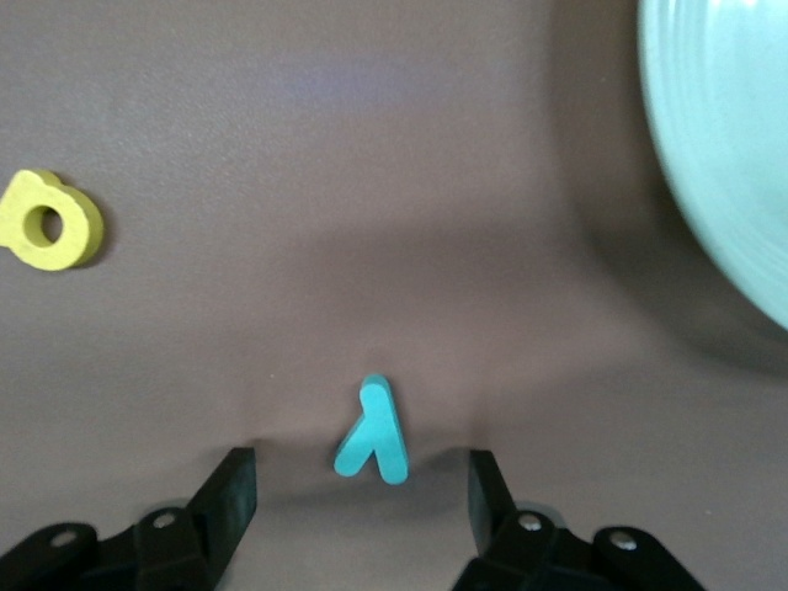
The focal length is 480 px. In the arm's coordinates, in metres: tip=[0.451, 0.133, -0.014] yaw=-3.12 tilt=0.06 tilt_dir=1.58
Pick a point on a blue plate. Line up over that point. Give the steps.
Blue plate: at (712, 54)
Spot straight below the gripper: (365, 470)
Gap right in the image ≈ 0.096 m
Gap up in the image ≈ 0.129 m
Image right, in the arm's axes = (cos(yaw), sin(yaw)) = (cos(-3.12), sin(-3.12)) = (-1.000, -0.022)
Image up, in the arm's axes = (-sin(yaw), cos(yaw)) = (0.022, -1.000)
Move = gap right · image right + gap up · image up = 0.096 · (-1.000, -0.022) + 0.129 · (0.022, -1.000) = (-0.093, -0.131) m
New position = tip + move = (0.451, 0.133) + (-0.093, -0.131) = (0.358, 0.002) m
Length of the move = √((-0.093)² + (-0.131)²) = 0.161 m
Lined up to begin with (within 0.02 m)? 0.161 ≥ 0.02, so no
